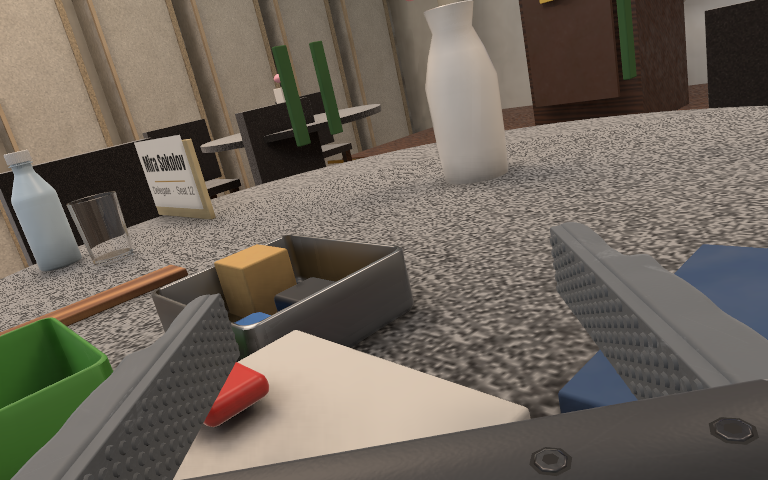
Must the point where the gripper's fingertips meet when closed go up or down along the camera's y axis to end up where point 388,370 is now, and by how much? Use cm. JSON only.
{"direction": "down", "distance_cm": 3.6}

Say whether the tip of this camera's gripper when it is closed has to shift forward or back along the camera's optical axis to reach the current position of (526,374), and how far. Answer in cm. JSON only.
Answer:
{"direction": "forward", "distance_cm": 12.2}

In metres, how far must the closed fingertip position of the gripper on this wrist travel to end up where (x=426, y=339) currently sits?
0.194

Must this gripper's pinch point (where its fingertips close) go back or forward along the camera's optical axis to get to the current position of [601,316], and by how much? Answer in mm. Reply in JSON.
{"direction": "back", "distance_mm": 46}

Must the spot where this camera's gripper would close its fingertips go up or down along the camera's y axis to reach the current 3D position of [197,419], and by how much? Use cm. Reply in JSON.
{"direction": "down", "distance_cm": 3.2}

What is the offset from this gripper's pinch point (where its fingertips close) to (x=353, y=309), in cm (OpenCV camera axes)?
(-2.2, 3.0, 19.3)

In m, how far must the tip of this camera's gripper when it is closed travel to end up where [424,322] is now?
0.217

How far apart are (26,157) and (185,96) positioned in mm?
4667

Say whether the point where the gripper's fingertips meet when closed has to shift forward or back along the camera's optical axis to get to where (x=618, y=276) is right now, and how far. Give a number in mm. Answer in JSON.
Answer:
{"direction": "back", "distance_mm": 54}

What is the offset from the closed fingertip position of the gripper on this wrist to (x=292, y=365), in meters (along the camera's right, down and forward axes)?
(-0.043, 0.039, 0.062)

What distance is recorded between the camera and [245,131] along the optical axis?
277.1 centimetres

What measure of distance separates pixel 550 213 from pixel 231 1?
18.231 feet

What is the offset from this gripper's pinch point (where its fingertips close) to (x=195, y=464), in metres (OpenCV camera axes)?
(-0.068, 0.061, 0.008)

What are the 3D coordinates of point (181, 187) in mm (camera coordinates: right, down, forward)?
(-362, -94, 982)

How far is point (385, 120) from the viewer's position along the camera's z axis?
6827 mm

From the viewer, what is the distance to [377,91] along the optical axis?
6705mm

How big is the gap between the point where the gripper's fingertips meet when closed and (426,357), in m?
0.175

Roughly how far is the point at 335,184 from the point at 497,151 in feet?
1.137

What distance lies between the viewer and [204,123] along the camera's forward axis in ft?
12.657

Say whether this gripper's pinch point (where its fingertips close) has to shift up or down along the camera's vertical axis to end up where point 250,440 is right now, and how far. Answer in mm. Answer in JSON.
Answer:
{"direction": "down", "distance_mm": 55}
